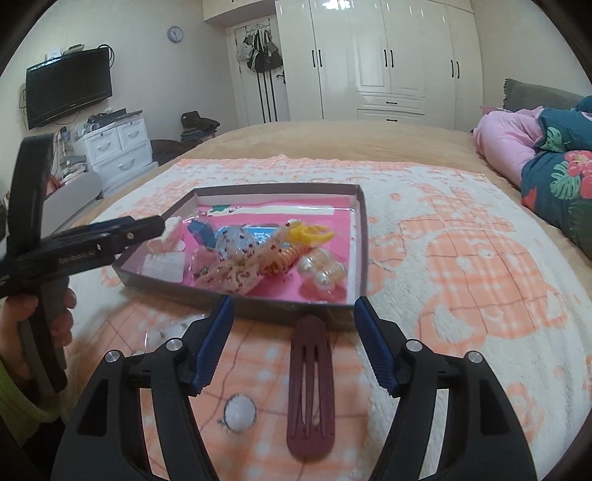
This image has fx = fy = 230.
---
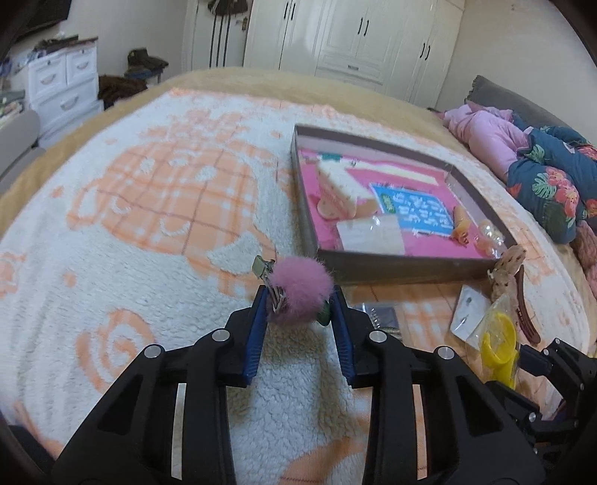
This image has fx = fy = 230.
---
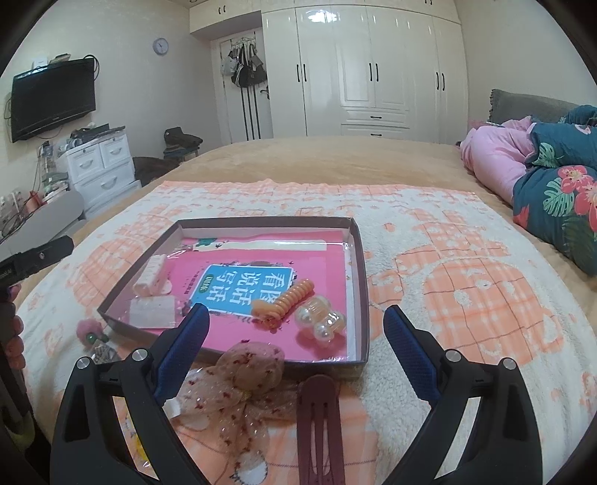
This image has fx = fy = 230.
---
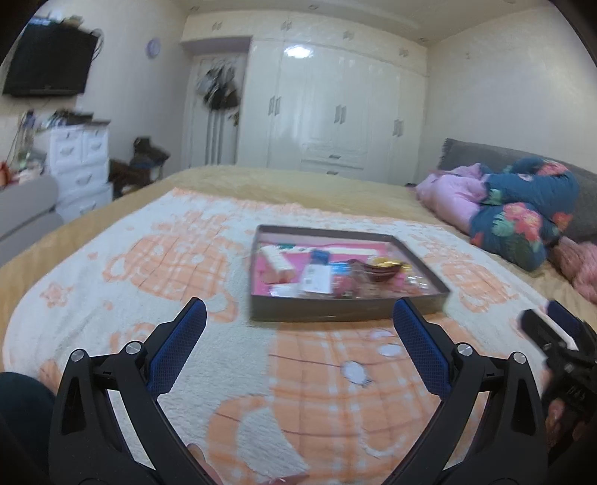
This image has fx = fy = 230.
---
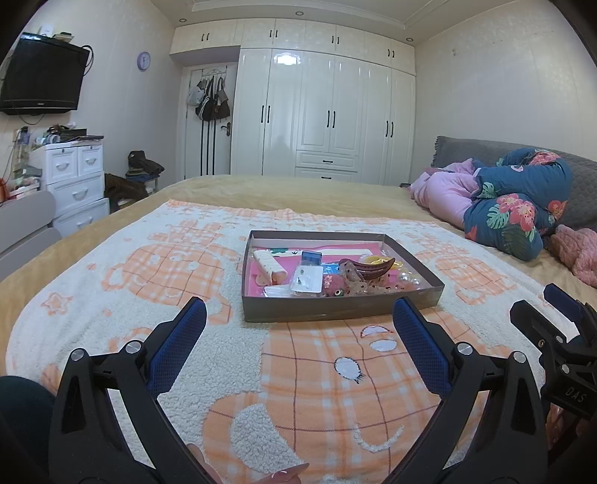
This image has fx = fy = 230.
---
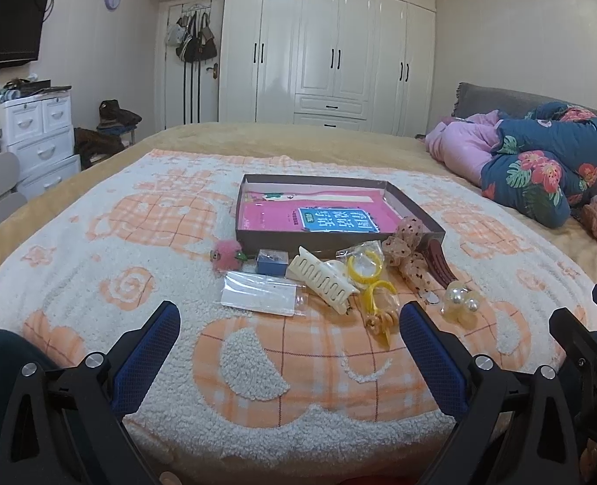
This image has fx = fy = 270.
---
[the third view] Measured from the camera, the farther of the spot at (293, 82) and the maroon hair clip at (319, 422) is the spot at (293, 82).
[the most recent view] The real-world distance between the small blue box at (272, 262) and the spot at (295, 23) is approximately 2.86 m.
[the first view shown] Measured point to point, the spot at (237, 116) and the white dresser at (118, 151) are 2.35 m apart.
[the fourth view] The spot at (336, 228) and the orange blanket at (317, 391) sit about 0.44 m from each other.
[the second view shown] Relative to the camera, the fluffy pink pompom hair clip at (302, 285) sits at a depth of 0.10 m.
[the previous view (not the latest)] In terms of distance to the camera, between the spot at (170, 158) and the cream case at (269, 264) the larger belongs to the spot at (170, 158).
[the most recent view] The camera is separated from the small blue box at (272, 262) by 0.27 m.
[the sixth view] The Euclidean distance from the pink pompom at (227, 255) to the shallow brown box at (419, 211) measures 0.33 m.
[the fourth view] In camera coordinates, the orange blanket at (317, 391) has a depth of 0.17 m.
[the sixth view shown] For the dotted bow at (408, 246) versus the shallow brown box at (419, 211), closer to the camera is the dotted bow.
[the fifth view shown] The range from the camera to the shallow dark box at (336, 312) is 0.28 m.
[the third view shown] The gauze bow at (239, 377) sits 0.14 m from the camera.
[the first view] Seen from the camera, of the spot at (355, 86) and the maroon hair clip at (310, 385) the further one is the spot at (355, 86).
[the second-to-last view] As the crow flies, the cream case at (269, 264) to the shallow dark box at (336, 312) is 0.12 m.
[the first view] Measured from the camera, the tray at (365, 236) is 0.23 m away.
